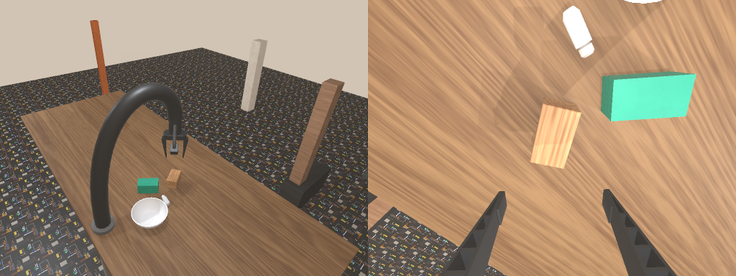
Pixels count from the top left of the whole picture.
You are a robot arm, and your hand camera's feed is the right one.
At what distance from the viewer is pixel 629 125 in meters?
0.28

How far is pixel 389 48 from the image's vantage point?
0.759ft

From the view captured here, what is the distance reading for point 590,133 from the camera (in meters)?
0.28

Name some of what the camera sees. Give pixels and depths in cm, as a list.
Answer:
- block [555,132]: 23.4 cm
- plug [578,31]: 20.8 cm

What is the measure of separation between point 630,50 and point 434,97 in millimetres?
276

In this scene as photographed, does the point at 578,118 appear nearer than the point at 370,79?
Yes

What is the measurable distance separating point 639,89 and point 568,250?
36.0 cm

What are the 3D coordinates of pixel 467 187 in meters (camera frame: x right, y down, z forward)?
(-0.151, 0.089, 0.323)

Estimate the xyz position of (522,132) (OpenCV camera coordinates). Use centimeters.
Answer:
(-4.5, -0.9, 28.1)

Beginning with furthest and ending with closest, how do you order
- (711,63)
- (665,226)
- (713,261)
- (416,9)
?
1. (713,261)
2. (665,226)
3. (711,63)
4. (416,9)

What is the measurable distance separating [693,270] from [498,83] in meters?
0.60

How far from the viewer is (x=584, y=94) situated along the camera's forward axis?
0.26 m

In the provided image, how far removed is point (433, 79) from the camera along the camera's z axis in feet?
0.81

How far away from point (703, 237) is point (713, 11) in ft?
1.37

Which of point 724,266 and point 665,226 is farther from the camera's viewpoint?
point 724,266

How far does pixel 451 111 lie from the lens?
0.873 feet

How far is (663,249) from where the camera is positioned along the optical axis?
0.40m

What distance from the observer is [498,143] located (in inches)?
11.34
